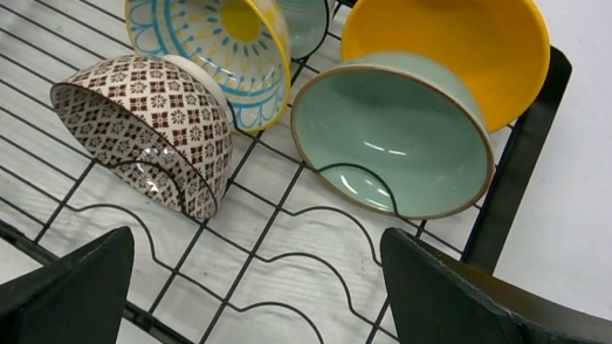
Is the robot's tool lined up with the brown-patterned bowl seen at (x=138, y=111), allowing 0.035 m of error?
No.
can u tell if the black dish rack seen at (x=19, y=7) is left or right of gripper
Left.
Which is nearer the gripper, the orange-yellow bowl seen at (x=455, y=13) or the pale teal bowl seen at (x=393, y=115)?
The pale teal bowl.
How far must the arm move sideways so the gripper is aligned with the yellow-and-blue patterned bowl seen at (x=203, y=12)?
0.039 m left.
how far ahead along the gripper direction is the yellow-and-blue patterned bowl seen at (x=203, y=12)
Approximately 0.215 m.
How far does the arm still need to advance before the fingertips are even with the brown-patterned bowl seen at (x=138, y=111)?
Approximately 0.084 m.
